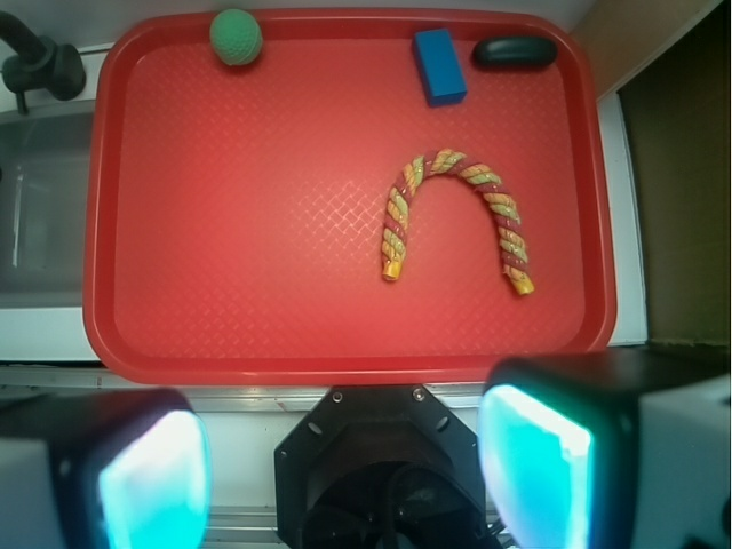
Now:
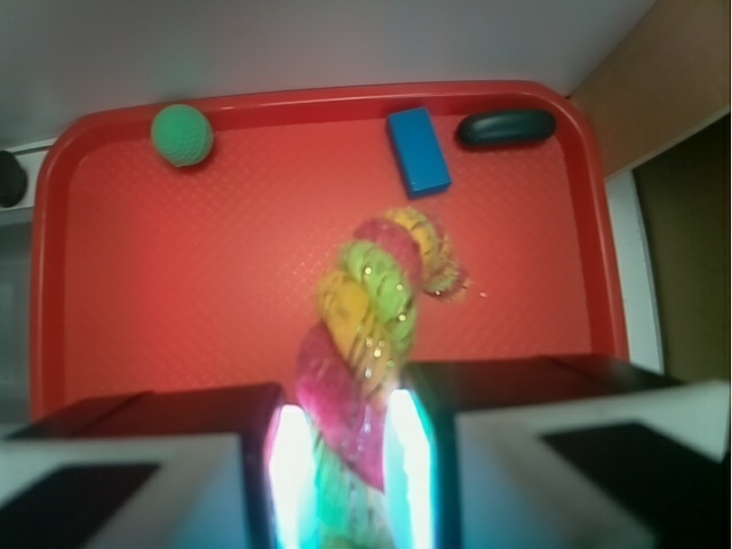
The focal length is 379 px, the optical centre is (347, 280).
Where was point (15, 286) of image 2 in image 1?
[71, 167]
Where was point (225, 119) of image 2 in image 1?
[272, 29]
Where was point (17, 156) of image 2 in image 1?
[80, 55]
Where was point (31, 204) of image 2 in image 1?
[92, 96]
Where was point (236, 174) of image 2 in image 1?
[279, 77]
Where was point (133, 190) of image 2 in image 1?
[186, 86]
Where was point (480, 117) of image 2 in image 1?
[493, 40]
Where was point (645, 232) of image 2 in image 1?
[630, 151]
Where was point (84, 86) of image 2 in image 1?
out of view
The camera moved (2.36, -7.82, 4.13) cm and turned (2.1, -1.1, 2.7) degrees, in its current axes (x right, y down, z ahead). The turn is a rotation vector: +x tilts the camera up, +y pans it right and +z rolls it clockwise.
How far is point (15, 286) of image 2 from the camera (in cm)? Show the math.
In image 1: (71, 167)
Lens distortion: too large to triangulate
Depth ≈ 26.9 cm
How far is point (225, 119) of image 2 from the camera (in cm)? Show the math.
In image 1: (272, 29)
Lens distortion: too large to triangulate
Depth ≈ 27.4 cm
